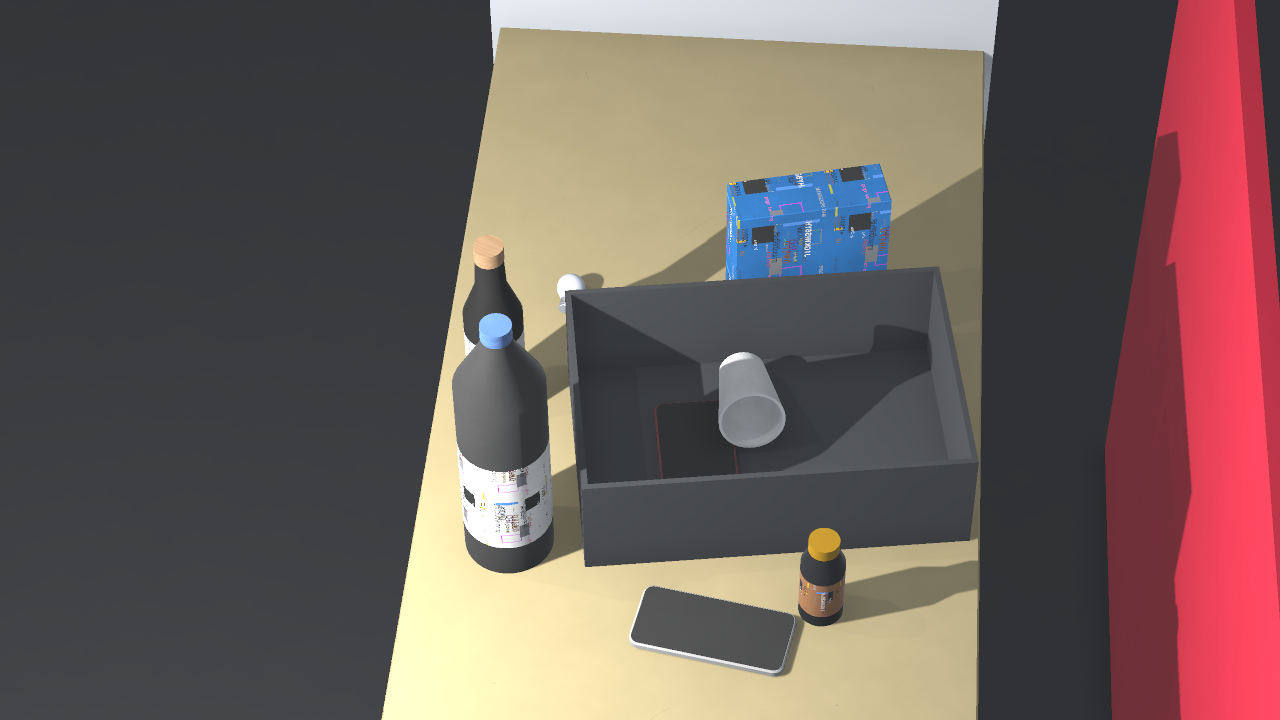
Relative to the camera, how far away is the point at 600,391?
3066 mm

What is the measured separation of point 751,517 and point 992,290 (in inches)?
52.37

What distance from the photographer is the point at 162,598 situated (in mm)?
3786

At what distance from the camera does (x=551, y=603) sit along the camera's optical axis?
2888 millimetres

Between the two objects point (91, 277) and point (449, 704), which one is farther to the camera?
point (91, 277)

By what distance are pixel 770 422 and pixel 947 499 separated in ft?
0.725

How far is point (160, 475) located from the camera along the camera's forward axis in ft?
12.866

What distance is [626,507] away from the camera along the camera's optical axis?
2.854m

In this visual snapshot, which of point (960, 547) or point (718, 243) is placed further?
point (718, 243)

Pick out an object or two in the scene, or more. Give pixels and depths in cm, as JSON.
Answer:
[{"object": "cup", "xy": [748, 402], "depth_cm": 304.6}]

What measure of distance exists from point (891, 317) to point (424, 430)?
106.8 cm

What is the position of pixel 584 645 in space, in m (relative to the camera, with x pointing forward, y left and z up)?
(2.854, 0.053, -0.273)

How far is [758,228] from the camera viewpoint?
9.714 ft

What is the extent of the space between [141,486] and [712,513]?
1266mm

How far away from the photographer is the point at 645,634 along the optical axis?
285.2 centimetres

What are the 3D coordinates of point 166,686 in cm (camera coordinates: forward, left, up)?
(369.4, 58.7, -40.5)

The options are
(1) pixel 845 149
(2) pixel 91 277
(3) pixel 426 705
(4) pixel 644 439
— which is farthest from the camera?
(2) pixel 91 277

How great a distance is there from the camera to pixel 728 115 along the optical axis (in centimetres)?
334.3
